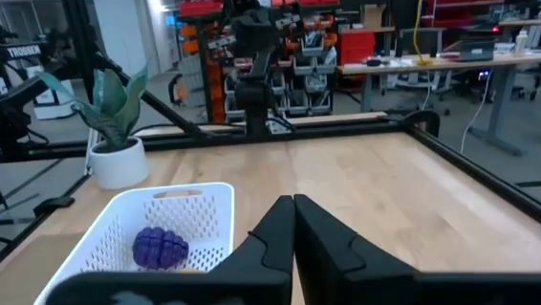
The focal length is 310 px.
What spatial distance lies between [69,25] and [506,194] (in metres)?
0.800

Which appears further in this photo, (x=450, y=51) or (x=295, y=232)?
(x=450, y=51)

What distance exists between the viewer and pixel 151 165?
2.095 ft

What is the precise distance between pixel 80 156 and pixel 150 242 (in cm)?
47.8

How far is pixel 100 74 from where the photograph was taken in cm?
53.2

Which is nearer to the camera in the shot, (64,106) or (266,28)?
(266,28)

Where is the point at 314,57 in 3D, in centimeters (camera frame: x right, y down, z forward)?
(29.0, -61.9, 204.4)

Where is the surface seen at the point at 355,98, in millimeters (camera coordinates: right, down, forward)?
(896, -578, 3325)

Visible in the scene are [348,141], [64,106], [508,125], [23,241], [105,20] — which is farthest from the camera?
[105,20]

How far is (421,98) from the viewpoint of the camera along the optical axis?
3.202m

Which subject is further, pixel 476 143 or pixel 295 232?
pixel 476 143

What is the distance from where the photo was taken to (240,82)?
709mm

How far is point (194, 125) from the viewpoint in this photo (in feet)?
2.380

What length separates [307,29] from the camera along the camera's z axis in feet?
6.641

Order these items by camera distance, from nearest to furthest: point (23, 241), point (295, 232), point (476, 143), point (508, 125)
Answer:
point (295, 232) → point (23, 241) → point (476, 143) → point (508, 125)

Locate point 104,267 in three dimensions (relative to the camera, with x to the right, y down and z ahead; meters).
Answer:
(-0.167, 0.116, 0.306)

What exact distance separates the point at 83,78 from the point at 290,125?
17.60 inches

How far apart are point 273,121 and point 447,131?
249.3 centimetres

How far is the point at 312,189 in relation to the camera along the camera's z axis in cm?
52.0

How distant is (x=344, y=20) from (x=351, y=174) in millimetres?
1828

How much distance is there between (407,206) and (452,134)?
2.591 metres

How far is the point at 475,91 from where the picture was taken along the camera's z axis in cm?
354.8

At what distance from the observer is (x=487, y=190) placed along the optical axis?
486 millimetres
